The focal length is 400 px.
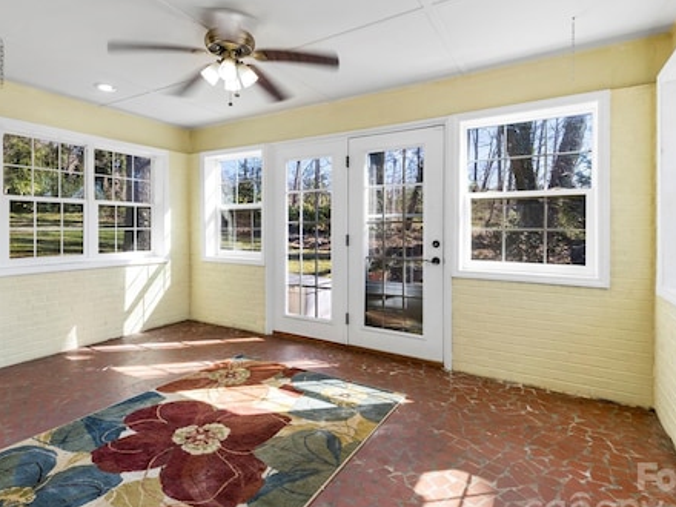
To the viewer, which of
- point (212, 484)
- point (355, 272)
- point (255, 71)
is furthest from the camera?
point (355, 272)

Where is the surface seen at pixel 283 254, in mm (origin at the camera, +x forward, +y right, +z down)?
(4792, -680, -8)

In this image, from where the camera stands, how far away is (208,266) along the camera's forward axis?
209 inches

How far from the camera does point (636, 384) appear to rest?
3.19 metres

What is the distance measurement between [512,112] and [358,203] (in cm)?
162

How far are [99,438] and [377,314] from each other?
8.69 feet

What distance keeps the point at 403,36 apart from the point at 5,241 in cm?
397

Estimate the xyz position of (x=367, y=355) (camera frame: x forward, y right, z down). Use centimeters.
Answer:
(425, 28, 103)

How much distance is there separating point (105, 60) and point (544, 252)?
13.0ft

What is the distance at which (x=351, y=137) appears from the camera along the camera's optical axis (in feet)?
13.8

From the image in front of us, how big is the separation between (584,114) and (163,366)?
13.8ft

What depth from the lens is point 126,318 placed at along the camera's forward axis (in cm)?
466

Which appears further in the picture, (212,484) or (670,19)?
(670,19)

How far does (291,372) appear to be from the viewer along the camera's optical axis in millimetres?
3679

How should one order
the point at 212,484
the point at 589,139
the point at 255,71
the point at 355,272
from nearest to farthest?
1. the point at 212,484
2. the point at 255,71
3. the point at 589,139
4. the point at 355,272

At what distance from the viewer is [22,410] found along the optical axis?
108 inches

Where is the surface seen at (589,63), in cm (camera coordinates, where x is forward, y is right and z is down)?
(315, 190, -147)

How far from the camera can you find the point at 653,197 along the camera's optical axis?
3.02 metres

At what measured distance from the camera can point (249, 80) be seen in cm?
253

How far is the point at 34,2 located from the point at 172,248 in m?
3.39

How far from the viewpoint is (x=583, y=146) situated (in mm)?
3323

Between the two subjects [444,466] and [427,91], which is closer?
[444,466]

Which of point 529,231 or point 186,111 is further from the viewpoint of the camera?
point 186,111
